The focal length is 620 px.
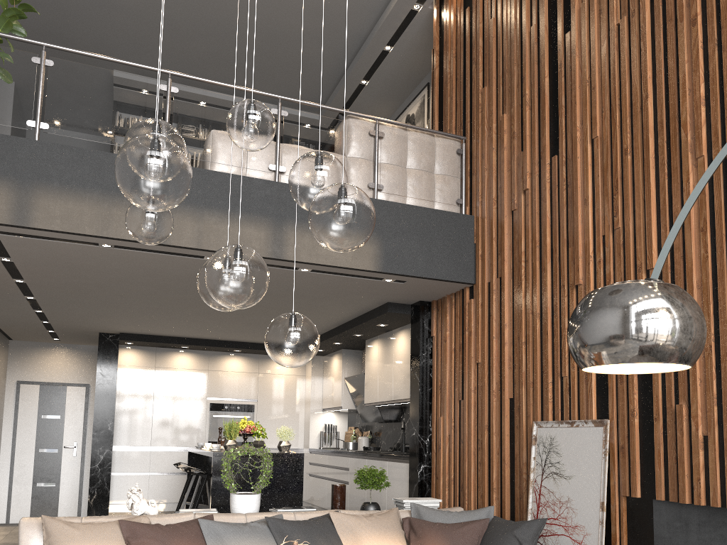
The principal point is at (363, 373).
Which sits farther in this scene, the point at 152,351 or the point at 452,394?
the point at 152,351

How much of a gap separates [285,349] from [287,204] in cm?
250

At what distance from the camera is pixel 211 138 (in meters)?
4.66

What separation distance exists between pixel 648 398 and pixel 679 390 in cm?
22

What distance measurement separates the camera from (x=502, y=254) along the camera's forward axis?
4.91 m

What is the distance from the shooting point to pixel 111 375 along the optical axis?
8.28 metres

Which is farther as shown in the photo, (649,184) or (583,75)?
(583,75)

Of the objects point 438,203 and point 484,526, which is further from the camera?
point 438,203

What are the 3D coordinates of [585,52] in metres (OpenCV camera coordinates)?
(1.48, -2.14, 4.15)

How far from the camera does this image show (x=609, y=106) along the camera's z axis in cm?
394

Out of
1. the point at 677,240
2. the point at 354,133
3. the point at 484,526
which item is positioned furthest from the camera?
the point at 354,133

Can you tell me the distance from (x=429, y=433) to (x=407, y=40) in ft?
14.5

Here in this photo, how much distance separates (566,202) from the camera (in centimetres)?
429

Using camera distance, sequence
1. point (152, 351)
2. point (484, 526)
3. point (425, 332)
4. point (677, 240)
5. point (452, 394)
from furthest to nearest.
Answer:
point (152, 351) → point (425, 332) → point (452, 394) → point (484, 526) → point (677, 240)

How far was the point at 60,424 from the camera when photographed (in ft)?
30.3

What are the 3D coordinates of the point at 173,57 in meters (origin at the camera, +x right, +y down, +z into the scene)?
(-2.35, -3.92, 7.68)

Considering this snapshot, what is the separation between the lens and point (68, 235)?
4.23m

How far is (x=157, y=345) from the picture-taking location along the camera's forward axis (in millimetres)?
8719

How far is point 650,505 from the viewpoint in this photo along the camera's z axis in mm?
3489

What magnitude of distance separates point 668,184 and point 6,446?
9.05 metres

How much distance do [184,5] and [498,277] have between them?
476cm

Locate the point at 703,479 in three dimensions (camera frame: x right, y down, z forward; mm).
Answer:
(1724, 537, 3153)

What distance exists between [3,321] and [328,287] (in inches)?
179
